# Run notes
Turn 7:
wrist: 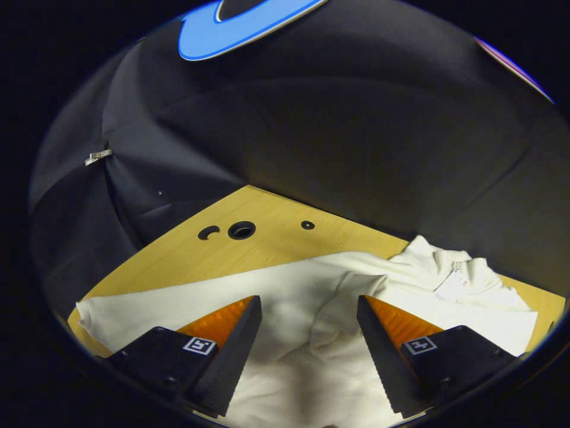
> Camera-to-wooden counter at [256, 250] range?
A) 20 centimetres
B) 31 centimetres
B)
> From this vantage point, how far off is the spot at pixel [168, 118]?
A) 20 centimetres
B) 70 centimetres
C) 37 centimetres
C)
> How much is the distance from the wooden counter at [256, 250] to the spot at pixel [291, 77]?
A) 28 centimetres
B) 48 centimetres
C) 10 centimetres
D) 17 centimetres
A)
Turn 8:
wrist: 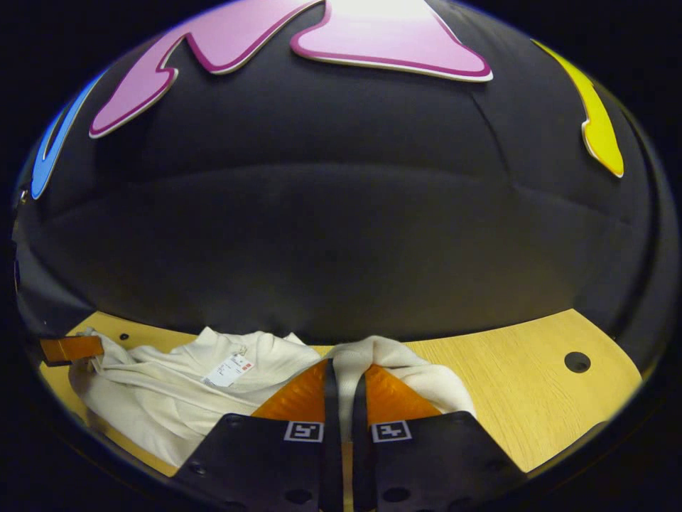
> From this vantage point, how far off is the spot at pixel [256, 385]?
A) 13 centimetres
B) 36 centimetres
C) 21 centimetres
C)
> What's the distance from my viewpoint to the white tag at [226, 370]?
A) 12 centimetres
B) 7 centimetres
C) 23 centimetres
C)
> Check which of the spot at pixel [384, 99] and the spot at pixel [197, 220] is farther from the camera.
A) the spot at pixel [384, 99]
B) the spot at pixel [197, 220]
B)
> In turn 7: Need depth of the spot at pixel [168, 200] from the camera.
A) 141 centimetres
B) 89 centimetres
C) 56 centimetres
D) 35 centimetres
C)
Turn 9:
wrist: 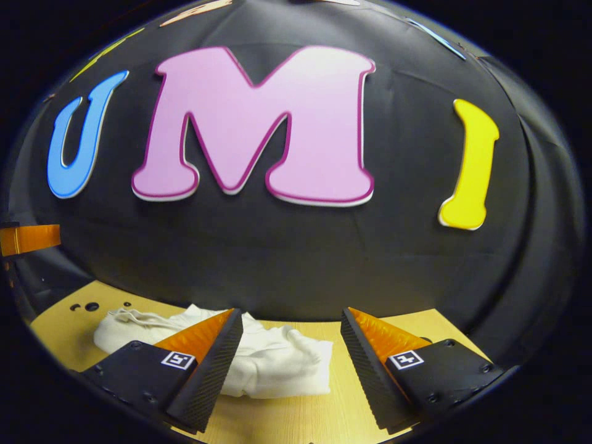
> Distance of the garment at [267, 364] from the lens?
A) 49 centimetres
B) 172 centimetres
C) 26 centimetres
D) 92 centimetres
C)
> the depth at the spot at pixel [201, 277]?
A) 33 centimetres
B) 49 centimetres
A)
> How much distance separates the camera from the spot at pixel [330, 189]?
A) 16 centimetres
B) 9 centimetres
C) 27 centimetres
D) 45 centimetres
C)
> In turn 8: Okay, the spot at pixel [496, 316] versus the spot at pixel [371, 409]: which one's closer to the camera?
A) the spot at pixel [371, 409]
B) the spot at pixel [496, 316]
A)
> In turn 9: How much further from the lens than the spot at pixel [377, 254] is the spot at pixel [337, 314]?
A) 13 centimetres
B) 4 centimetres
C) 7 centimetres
C)
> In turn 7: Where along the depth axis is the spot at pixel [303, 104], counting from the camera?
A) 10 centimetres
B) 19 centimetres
B)
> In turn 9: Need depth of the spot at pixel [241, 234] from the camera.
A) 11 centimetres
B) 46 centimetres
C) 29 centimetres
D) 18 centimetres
C)
